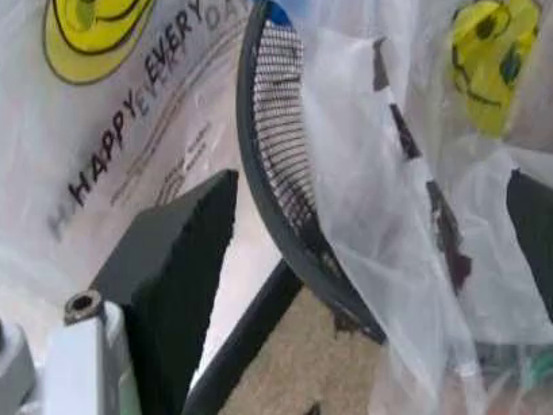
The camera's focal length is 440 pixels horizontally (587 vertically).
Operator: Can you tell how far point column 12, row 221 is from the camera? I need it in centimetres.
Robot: 27 cm
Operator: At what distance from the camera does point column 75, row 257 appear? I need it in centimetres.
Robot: 30 cm
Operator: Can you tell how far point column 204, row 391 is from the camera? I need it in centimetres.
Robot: 54 cm
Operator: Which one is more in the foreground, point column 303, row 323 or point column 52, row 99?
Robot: point column 52, row 99
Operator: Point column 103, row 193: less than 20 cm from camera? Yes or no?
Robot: no
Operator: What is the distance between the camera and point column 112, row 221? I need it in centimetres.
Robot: 33 cm
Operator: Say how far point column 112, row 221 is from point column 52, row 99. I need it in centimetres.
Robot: 7 cm
